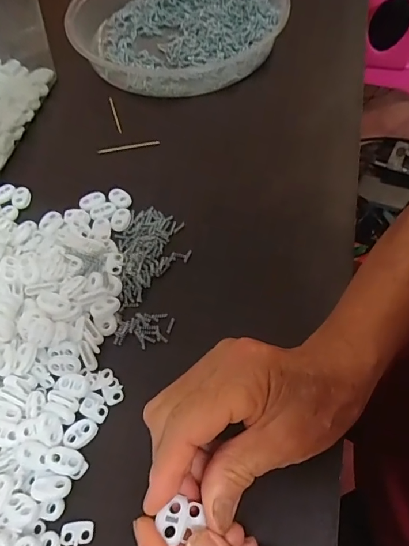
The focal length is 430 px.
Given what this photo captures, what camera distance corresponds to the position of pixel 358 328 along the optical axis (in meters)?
0.234

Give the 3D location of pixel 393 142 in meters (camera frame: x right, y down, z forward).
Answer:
(0.346, -0.236, 0.799)

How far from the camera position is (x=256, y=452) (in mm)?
191

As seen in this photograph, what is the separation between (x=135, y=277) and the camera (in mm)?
332

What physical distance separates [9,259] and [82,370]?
10.2cm

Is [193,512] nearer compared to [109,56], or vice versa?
[193,512]

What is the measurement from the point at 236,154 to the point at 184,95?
10.1 cm

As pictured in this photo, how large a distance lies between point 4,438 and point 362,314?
227 millimetres

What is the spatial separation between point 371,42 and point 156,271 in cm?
85.9

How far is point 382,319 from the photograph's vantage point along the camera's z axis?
0.235 m

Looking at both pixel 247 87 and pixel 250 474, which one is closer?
pixel 250 474

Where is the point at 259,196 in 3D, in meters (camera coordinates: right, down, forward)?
(0.048, -0.064, 0.377)

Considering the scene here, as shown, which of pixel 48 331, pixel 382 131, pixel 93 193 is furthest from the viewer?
pixel 382 131

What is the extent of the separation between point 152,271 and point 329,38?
0.359m

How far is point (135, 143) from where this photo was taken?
0.429 m

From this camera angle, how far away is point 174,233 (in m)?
0.361

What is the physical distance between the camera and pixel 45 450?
258mm

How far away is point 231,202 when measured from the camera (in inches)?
14.52

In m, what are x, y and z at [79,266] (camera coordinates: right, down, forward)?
(-0.093, -0.004, 0.328)

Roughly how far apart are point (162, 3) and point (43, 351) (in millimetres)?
452

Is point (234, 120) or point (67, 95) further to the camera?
point (67, 95)

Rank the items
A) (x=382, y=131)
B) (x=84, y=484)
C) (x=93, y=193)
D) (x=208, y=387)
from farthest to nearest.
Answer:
1. (x=382, y=131)
2. (x=93, y=193)
3. (x=84, y=484)
4. (x=208, y=387)

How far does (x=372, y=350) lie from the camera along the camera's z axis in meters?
0.223
